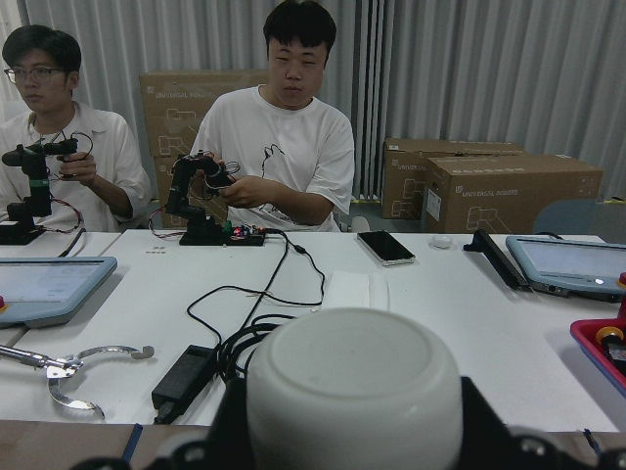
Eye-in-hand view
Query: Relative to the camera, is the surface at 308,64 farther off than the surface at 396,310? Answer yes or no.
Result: Yes.
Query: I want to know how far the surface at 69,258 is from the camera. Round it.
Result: The surface at 69,258 is at a depth of 93 cm.
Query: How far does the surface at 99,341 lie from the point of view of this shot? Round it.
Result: From the viewpoint of this photo, the surface at 99,341 is 74 cm away.
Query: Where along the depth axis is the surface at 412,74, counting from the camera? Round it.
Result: The estimated depth of the surface at 412,74 from the camera is 307 cm.
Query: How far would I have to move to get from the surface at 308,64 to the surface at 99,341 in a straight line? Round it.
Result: The segment joining the surface at 308,64 and the surface at 99,341 has a length of 89 cm.
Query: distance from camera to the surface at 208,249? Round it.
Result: The surface at 208,249 has a depth from the camera of 106 cm.
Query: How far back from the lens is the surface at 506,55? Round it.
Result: Along the camera's viewing axis, the surface at 506,55 is 302 cm out.
